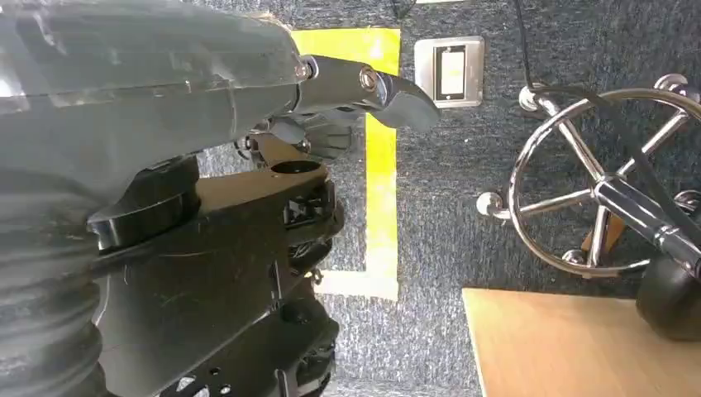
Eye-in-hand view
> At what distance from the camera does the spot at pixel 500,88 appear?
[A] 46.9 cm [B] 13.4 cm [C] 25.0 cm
[A]
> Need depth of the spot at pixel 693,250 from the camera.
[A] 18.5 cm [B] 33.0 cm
[B]
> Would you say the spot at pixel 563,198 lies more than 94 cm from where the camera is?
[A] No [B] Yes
[A]
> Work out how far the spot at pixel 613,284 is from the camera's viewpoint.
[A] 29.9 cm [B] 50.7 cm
[B]
